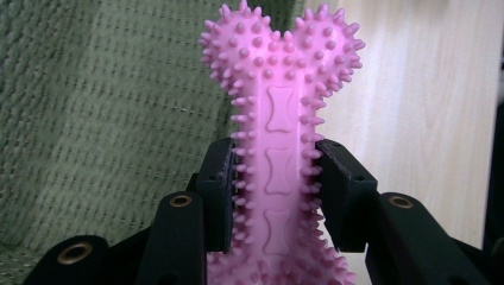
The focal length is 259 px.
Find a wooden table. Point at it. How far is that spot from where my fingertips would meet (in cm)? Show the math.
Where the fingertips would meet: pixel (273, 159), depth ~ 11.4 cm
Wooden table: pixel (428, 107), depth ~ 28.4 cm
Ahead = object depth - fingertip depth = 28.4 - 11.4 = 17.0 cm
Right of the fingertips ~ 18.6 cm
Down from the fingertips ~ -4.7 cm
Total distance = sqrt(ahead**2 + right**2 + down**2) = sqrt(17.0**2 + 18.6**2 + (-4.7)**2) = 25.6 cm
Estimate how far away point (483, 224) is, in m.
0.27
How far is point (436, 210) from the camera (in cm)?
27.4
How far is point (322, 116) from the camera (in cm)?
28.4
